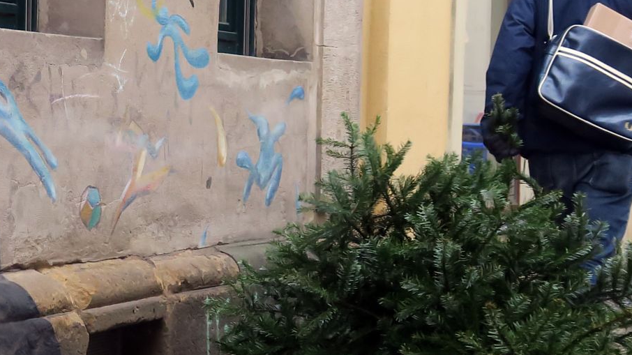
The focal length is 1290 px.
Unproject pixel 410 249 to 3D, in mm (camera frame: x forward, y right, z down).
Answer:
(4301, 309, 237)

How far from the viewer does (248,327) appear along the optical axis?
4606 mm

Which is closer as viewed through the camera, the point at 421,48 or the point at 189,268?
the point at 189,268

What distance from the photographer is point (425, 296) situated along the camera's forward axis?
4.24 m

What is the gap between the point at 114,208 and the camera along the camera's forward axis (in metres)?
5.25

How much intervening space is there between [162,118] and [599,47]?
5.96 feet

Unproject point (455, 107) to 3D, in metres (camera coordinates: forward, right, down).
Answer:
(8.23, 0.87, -0.44)

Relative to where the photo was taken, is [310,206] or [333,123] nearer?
[310,206]

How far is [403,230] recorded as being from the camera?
4484 mm

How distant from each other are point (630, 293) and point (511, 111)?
0.95 meters

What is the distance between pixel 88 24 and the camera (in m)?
5.17

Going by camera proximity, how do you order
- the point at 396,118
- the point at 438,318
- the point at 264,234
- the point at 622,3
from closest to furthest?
the point at 438,318 < the point at 622,3 < the point at 264,234 < the point at 396,118

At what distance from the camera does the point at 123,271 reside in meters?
5.15

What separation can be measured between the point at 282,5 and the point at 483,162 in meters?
2.27

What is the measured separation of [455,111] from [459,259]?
4.05m

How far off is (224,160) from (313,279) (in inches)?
62.0

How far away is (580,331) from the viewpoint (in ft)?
13.7

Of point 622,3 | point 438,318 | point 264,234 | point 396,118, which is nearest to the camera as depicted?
point 438,318

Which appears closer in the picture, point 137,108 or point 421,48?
point 137,108

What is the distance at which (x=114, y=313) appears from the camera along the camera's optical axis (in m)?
5.01

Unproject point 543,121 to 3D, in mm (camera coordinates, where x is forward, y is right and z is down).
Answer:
(5172, 889, -220)

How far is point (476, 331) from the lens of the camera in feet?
13.8

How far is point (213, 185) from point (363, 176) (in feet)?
4.87
